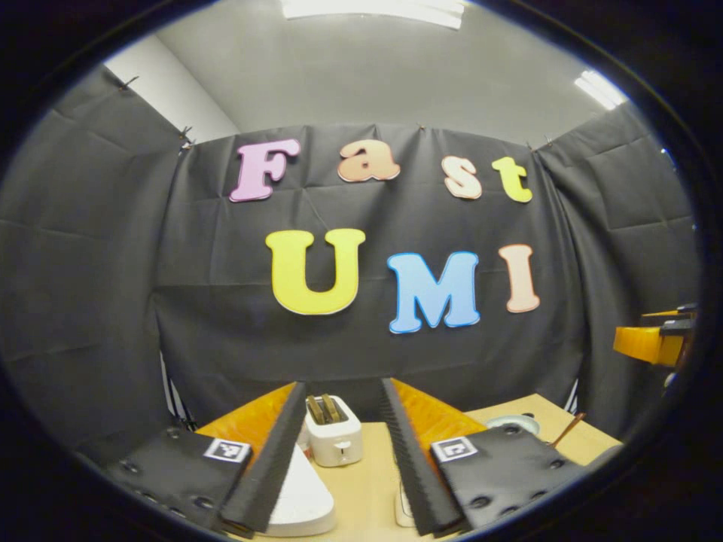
### Need depth of the spot at pixel (521, 360) from the camera. (Unit: centimeters)
About 85 centimetres.

### From where this photo was taken, how far away is the spot at pixel (386, 275)? (Unit: centimeters)
About 87 centimetres.

### The spot at pixel (343, 450) and the spot at pixel (333, 296): how much farther off is the second one? (Unit: centimeters)
About 40 centimetres.

### please estimate depth for the spot at pixel (484, 169)
(Unit: centimeters)
About 100 centimetres.

### Looking at this photo, what's the depth of the spot at pixel (364, 318)? (Unit: centimeters)
About 84 centimetres.

### Say the depth of the spot at pixel (256, 429). (Unit: centimeters)
About 8 centimetres.

### how far apart the spot at pixel (484, 169) and the spot at pixel (521, 360)
(Unit: centimeters)
About 105 centimetres.

